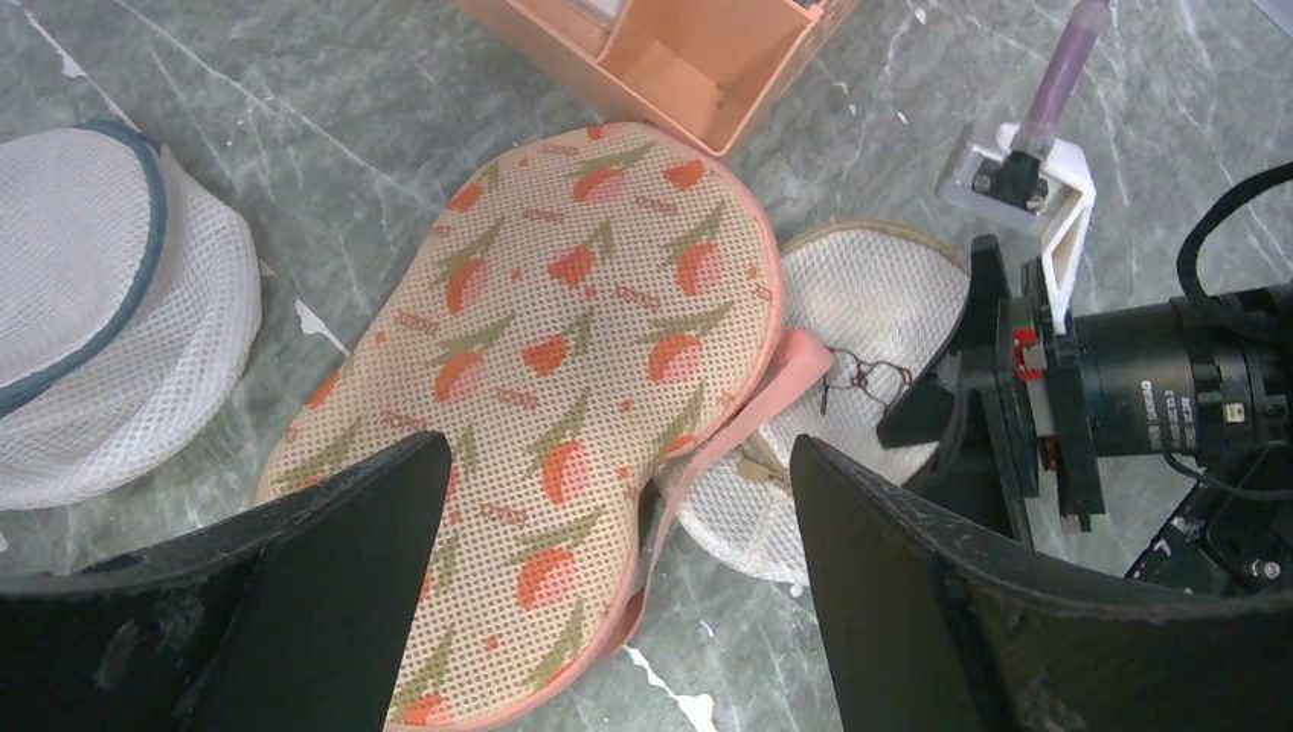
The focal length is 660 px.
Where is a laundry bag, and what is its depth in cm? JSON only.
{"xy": [127, 273], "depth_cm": 28.1}
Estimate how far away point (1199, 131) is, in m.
0.43
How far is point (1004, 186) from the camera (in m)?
0.22
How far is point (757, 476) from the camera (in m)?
0.34
